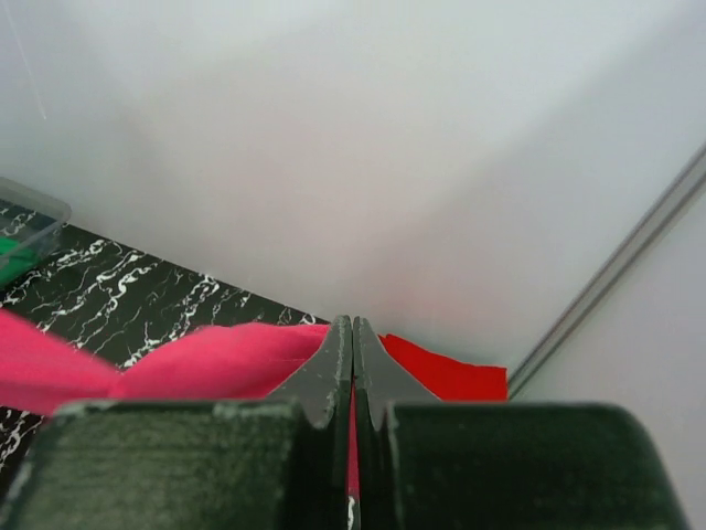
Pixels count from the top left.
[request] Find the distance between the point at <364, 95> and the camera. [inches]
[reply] 23.5
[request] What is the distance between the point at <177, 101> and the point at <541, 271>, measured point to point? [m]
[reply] 0.635
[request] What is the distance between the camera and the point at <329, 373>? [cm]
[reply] 9.4
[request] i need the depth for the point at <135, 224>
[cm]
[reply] 84.7
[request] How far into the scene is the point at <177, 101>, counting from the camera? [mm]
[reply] 665
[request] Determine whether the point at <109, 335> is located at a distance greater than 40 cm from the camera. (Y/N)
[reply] Y
